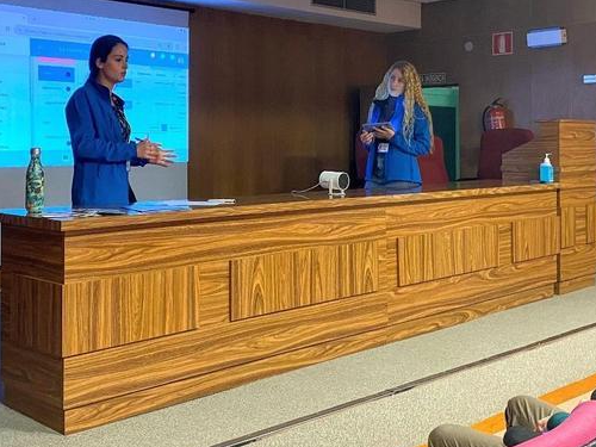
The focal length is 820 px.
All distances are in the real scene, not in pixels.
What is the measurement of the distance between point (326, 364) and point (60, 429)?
1289 millimetres

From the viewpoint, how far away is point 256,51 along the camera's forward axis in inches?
285

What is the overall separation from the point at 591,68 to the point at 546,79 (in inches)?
15.6

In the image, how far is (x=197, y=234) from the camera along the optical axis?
10.1ft

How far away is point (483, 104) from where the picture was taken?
24.8 ft

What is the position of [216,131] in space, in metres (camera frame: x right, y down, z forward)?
(-0.70, -0.78, 6.98)

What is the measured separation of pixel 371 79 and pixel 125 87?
2.94 meters

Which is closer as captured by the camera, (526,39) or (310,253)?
(310,253)

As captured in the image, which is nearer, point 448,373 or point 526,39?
point 448,373

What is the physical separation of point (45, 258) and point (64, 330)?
26 centimetres

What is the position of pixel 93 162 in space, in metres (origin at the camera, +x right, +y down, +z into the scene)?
(-0.96, -0.29, 3.80)

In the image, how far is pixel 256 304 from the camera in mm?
3306

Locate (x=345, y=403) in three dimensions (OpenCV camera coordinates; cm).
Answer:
(18, 68, 308)

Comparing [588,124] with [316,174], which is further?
[316,174]

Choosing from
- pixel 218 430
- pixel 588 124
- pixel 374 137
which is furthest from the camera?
pixel 588 124

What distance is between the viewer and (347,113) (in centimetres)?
808

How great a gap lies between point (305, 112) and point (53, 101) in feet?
8.76

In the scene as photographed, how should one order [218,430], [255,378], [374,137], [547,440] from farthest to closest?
[374,137] > [255,378] > [218,430] > [547,440]

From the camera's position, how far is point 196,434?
107 inches

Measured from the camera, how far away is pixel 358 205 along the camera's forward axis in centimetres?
377

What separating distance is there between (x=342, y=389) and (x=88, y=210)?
1217mm

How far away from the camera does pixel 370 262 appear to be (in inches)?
152

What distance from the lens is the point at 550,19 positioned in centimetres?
710
